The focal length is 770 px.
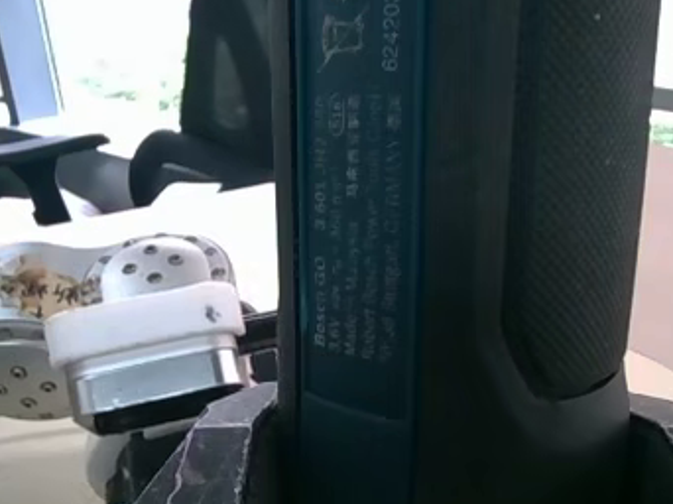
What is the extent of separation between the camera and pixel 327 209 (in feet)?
0.23

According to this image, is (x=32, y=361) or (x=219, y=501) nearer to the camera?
(x=219, y=501)

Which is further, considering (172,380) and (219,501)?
(172,380)

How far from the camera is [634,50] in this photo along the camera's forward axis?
6.6cm

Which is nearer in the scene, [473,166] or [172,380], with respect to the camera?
[473,166]

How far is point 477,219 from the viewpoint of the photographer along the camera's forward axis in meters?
0.06

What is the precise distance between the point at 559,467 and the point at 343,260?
28 mm

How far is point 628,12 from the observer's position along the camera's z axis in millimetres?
65

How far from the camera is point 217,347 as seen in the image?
208mm

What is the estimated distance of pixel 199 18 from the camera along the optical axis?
4.632ft

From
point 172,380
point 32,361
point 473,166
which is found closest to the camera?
point 473,166

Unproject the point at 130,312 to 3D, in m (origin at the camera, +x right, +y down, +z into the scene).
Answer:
(-0.056, 0.017, 0.211)

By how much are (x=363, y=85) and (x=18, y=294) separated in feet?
0.82

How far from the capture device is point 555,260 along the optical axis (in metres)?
0.07

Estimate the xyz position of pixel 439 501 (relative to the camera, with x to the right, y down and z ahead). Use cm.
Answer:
(1.0, 2.3, 6.8)

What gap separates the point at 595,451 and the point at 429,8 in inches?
1.70

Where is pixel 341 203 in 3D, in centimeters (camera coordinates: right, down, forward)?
(0.1, -0.4, 6.8)

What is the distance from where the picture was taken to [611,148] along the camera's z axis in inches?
2.60

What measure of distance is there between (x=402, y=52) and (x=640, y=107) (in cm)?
2.3

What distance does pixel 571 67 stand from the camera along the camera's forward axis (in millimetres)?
63

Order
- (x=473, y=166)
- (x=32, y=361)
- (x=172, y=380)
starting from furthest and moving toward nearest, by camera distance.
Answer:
1. (x=32, y=361)
2. (x=172, y=380)
3. (x=473, y=166)
